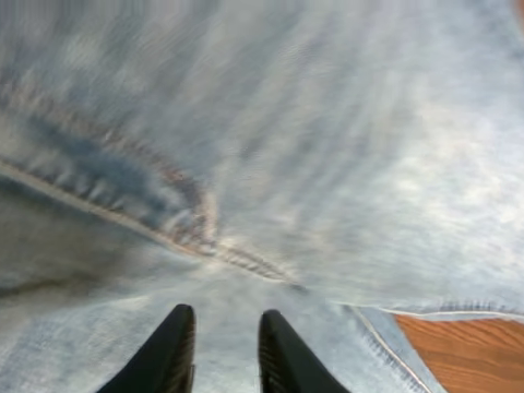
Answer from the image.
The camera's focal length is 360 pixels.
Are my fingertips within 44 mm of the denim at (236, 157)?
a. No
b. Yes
a. No
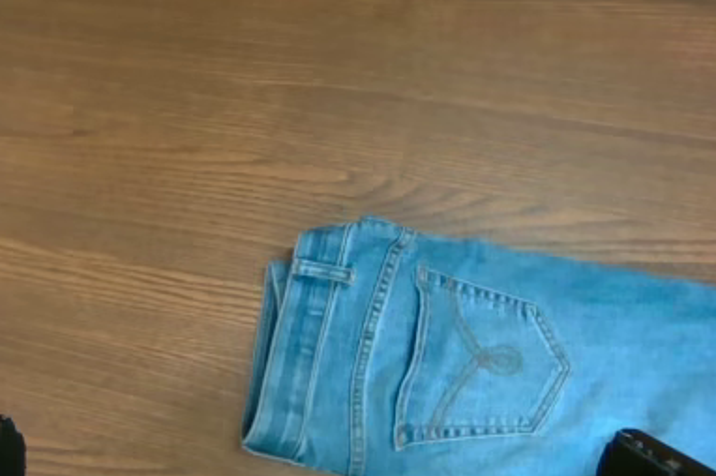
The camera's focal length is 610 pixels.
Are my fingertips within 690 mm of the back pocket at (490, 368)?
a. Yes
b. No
a. Yes
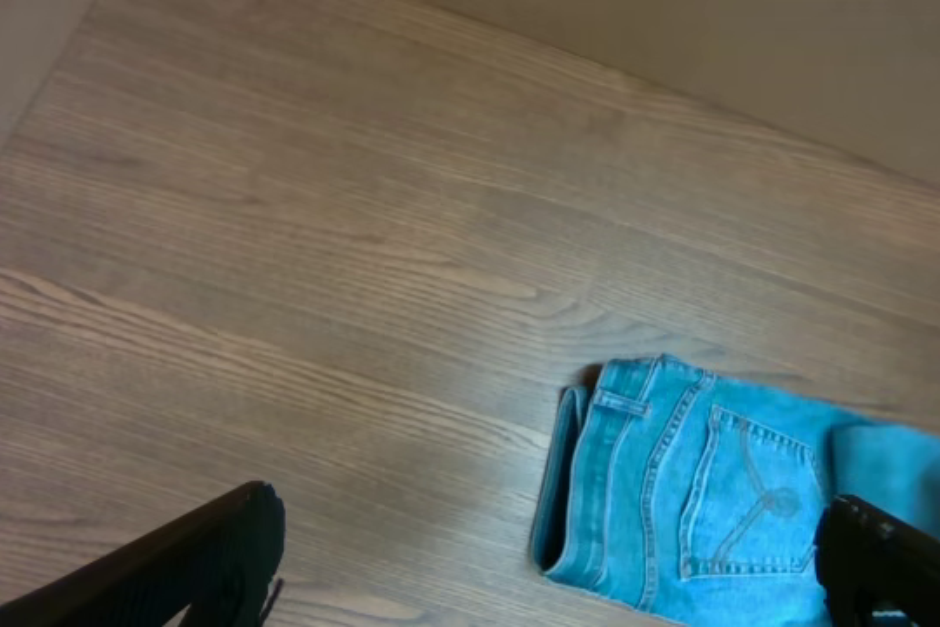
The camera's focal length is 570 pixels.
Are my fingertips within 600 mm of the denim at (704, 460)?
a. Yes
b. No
a. Yes
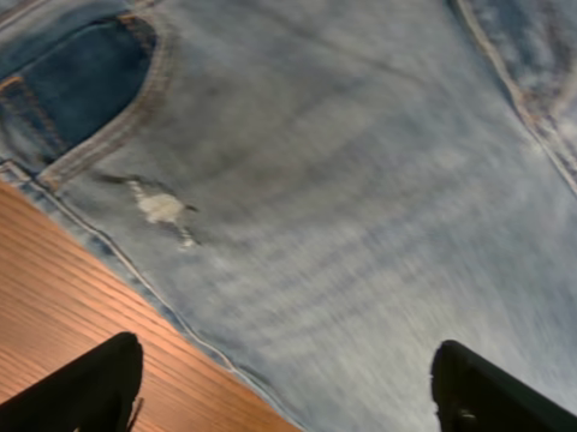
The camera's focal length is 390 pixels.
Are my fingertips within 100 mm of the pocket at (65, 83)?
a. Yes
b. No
b. No
